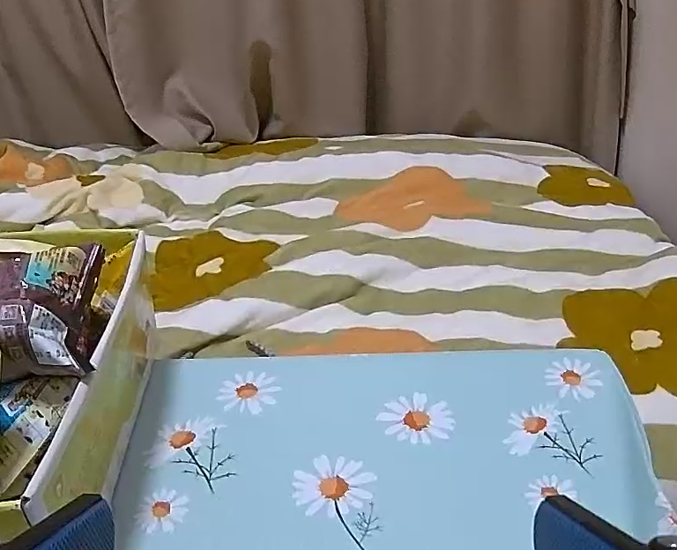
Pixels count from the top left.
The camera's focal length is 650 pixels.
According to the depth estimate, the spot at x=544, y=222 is 114 centimeters from the camera.
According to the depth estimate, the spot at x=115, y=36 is 133 centimeters from the camera.
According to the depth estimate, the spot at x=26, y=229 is 119 centimeters from the camera.
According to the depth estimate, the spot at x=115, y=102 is 155 centimeters from the camera.
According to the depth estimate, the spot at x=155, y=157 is 135 centimeters from the camera.
